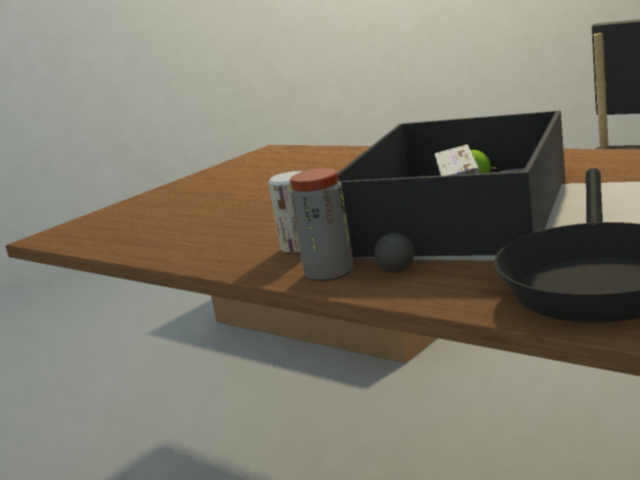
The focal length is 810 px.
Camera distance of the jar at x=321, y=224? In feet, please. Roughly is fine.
Roughly 4 feet from the viewpoint.
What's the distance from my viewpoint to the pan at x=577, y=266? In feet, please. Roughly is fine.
I'd estimate 3 feet.
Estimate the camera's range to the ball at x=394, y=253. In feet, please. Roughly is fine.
Close to 4 feet.
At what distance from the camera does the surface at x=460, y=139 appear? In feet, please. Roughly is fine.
Around 5 feet.
